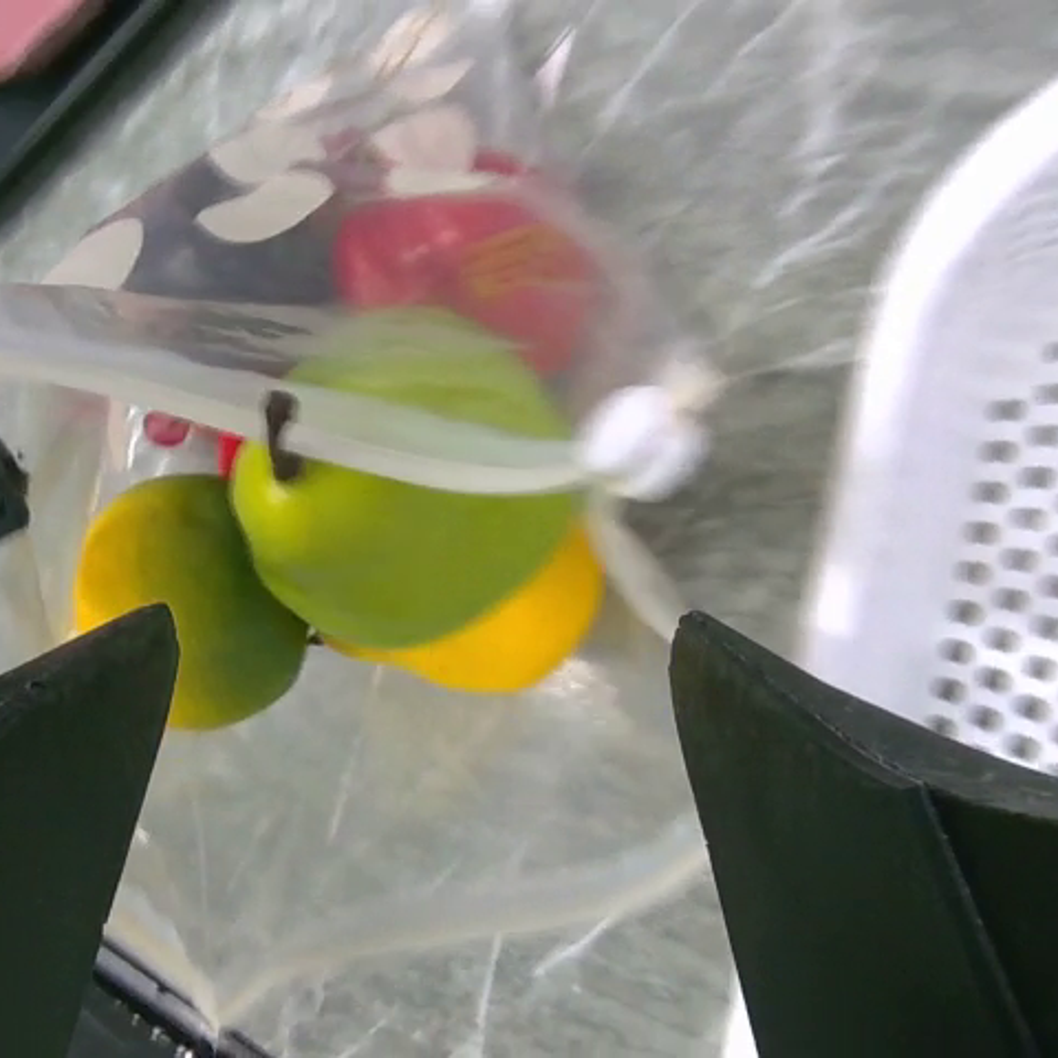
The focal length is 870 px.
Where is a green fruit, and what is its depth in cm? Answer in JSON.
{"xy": [168, 541], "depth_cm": 22.1}
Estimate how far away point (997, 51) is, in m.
0.246
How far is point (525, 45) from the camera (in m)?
0.304
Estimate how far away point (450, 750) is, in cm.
33.2
